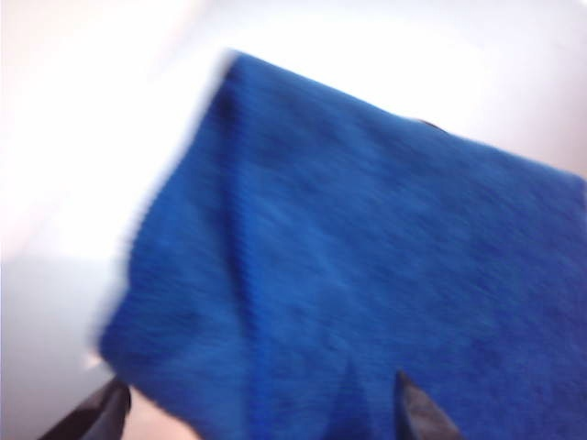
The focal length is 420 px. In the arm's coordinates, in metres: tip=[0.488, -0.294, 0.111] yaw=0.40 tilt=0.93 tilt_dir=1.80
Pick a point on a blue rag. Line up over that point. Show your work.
Blue rag: at (331, 243)
Going straight down, the gripper lands at: (248, 389)
Offset right in the image ≈ 0.024 m
Offset up in the image ≈ 0.046 m
Image right, in the arm's axes = (cos(yaw), sin(yaw)) = (cos(0.40), sin(0.40)) = (0.921, 0.389)
Image up, in the arm's axes = (-sin(yaw), cos(yaw)) = (-0.389, 0.921)
Move = offset right × image right + offset up × image up = 0.024 × (0.921, 0.389) + 0.046 × (-0.389, 0.921) = (0.004, 0.052) m
New position = tip + move = (0.488, -0.294) + (0.004, 0.052) = (0.492, -0.242) m
Distance to move = √(0.004² + 0.052²) = 0.052 m
Lined up before the move (within 0.02 m)? 0.052 ≥ 0.02, so no
